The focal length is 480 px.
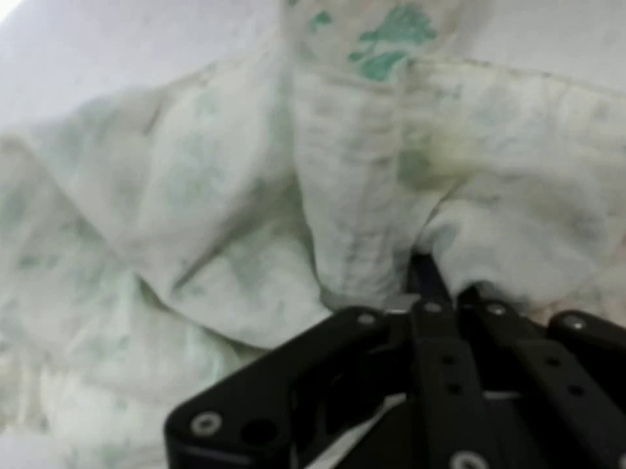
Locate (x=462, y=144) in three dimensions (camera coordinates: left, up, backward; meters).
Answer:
(-0.042, 0.025, -0.132)

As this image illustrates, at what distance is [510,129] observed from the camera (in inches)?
5.06

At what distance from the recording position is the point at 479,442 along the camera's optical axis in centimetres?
7.1

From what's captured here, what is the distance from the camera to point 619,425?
0.242ft

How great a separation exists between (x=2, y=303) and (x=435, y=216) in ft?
0.467

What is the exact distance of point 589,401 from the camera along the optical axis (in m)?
0.082

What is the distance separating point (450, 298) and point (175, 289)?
85 millimetres

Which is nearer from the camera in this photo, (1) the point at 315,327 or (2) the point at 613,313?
(1) the point at 315,327

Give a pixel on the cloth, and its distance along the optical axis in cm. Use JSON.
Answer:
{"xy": [349, 195], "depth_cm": 13.5}

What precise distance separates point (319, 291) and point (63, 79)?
0.346 ft

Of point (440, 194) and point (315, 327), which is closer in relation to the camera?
point (315, 327)

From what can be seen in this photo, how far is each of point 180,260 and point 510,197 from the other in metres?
0.100

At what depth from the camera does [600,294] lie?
0.148 metres

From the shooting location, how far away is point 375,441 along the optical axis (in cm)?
8.4

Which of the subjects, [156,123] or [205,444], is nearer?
[205,444]

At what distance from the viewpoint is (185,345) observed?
162 millimetres

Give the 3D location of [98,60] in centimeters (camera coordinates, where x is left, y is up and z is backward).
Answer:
(6.7, 5.5, -15.6)

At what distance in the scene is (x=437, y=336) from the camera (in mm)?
107
